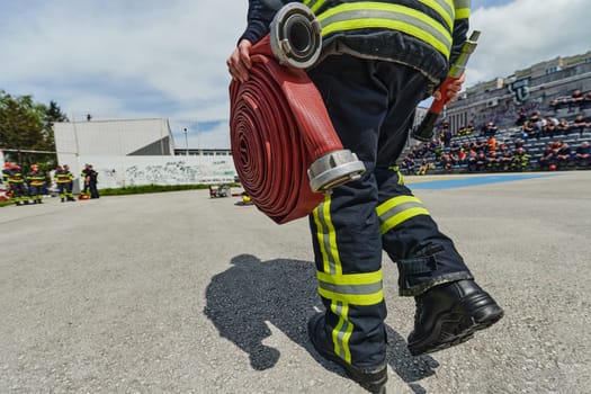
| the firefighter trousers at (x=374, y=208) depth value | 986 millimeters |
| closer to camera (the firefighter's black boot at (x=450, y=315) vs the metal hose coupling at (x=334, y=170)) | The metal hose coupling |
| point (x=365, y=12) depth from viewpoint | 887 millimeters |
